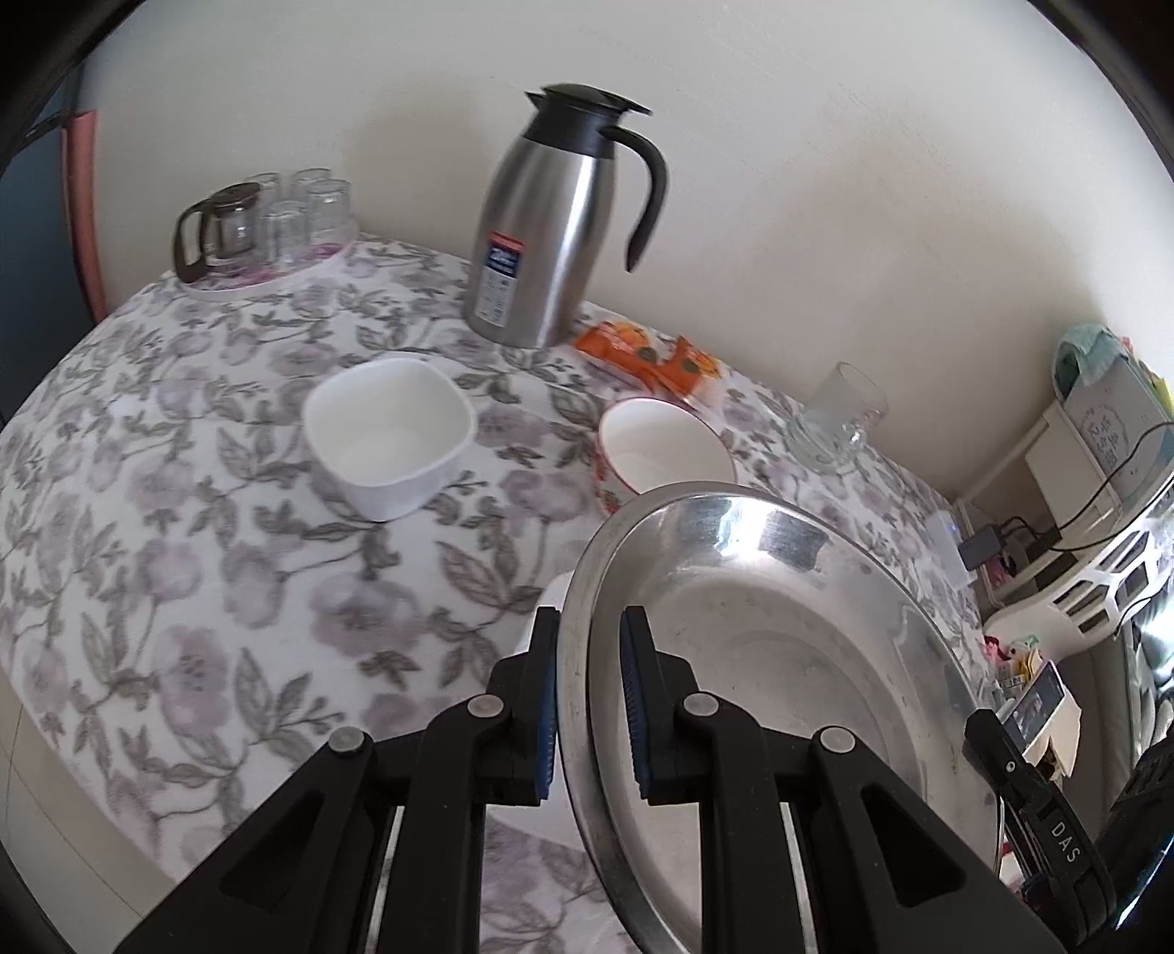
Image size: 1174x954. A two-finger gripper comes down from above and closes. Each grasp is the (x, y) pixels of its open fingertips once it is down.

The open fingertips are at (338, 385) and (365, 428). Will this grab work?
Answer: Yes

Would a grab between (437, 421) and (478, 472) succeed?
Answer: No

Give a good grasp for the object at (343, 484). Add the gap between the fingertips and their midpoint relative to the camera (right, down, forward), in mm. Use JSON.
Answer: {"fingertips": [[298, 487], [348, 460]], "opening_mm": 39, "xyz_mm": [-171, -20, 259]}

